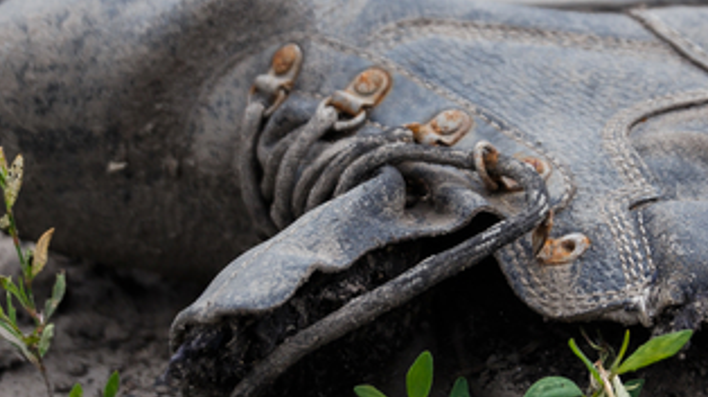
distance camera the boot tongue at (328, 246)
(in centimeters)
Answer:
around 31.3 centimeters
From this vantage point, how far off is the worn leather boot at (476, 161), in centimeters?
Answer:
around 33.2 centimeters
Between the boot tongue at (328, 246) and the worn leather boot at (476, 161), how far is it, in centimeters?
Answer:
around 4.6 centimeters
